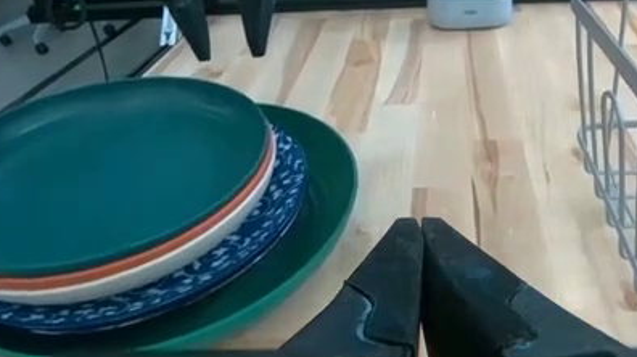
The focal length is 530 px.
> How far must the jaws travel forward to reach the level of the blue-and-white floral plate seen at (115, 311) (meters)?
0.110 m
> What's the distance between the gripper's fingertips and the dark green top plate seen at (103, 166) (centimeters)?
30.1 cm
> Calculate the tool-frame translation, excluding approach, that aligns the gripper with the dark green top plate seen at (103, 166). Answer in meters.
left 0.195 m, down 0.072 m
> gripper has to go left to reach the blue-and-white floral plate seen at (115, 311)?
yep
